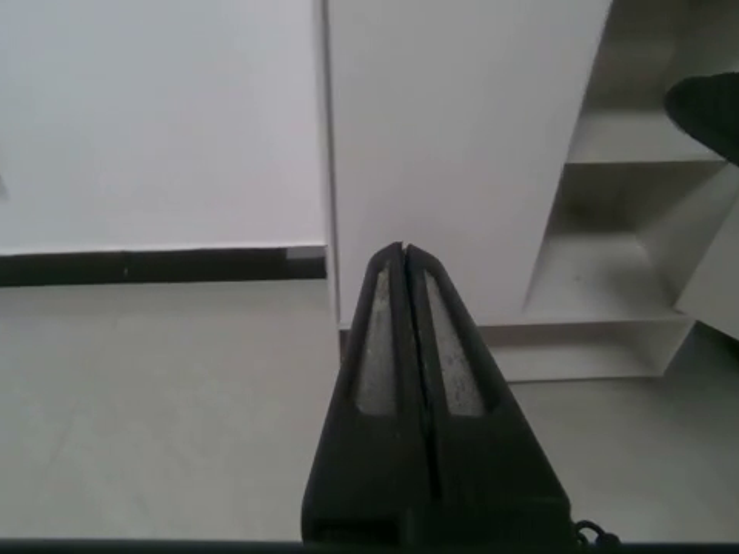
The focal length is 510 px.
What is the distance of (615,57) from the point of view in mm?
767

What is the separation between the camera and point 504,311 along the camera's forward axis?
0.711 m

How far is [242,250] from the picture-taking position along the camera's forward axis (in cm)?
93.0

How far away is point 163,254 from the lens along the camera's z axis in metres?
0.921

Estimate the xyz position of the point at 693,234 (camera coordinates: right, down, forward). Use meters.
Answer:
(0.457, -0.060, 0.715)

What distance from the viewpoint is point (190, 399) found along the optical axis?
2.565 ft

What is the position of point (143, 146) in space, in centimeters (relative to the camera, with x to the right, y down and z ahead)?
(-37.0, -21.2, 81.1)

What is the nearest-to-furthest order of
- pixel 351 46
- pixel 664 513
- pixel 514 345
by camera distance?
pixel 351 46, pixel 664 513, pixel 514 345

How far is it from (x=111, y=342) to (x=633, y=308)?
850mm

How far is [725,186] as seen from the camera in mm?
643

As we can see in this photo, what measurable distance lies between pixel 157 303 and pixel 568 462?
74.4 cm

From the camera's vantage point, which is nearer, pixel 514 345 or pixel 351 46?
pixel 351 46

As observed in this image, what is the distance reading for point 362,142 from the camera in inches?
20.86

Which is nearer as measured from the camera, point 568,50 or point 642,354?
point 568,50

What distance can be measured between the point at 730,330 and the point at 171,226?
2.954ft

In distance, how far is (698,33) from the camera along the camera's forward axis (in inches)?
27.54

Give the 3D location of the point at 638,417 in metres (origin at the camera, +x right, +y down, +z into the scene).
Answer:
(0.420, 0.222, 0.790)

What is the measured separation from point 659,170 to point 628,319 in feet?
0.801

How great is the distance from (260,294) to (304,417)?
0.278 meters

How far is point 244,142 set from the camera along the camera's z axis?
817mm

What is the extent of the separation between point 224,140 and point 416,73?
16.93 inches

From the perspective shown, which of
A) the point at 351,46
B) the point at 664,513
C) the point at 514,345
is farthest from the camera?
the point at 514,345

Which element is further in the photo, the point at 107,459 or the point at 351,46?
the point at 107,459
